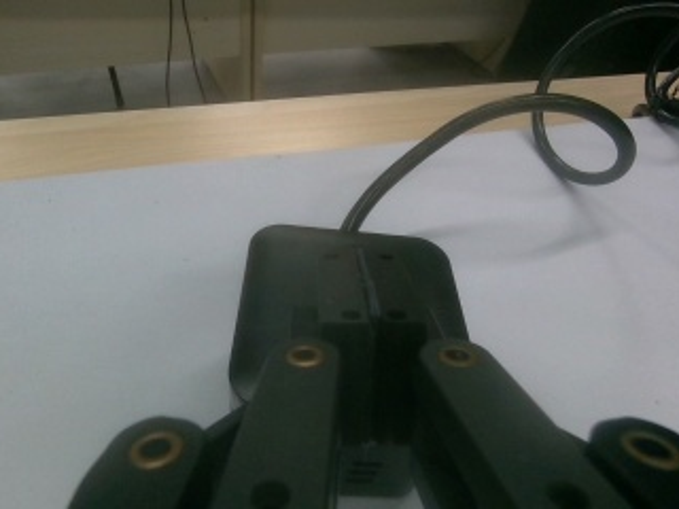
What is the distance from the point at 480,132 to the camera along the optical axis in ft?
1.053

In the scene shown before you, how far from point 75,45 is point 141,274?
4.022 feet

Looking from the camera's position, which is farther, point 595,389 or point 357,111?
point 357,111

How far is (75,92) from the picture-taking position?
1.414 m

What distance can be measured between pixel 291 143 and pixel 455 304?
0.228 metres

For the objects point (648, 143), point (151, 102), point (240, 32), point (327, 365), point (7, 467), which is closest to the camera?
point (327, 365)

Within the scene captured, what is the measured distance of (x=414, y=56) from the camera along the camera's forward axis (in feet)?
6.630

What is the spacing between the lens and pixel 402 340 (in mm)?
81

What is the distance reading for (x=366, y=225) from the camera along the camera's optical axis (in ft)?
0.767

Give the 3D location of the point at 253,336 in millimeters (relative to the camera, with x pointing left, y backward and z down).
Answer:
(20, -105, 19)

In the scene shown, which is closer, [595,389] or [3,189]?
[595,389]

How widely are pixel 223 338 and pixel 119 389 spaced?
41 mm

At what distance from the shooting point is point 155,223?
0.706 feet

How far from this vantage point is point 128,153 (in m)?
0.282

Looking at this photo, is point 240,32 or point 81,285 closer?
point 81,285

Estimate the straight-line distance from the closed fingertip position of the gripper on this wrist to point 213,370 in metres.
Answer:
0.081

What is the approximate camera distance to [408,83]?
183.5cm

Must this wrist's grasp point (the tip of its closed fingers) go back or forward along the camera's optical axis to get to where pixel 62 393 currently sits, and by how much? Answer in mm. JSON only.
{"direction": "forward", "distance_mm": 40}

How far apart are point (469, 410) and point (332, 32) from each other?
58.05 inches

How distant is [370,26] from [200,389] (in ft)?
4.750

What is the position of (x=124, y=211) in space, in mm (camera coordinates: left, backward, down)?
(105, -218, -21)

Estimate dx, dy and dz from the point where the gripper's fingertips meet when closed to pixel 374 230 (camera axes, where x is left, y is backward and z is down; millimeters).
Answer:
(-15, -118, -20)

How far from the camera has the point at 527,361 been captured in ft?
0.624

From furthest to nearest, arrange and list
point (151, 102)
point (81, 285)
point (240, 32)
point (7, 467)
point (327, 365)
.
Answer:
point (151, 102) → point (240, 32) → point (81, 285) → point (7, 467) → point (327, 365)

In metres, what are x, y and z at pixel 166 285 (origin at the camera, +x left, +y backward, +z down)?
(0.074, -0.192, 0.013)

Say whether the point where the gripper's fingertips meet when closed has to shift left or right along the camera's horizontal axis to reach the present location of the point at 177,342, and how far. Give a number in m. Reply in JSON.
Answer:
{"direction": "left", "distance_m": 0.065}

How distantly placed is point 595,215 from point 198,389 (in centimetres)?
23.0
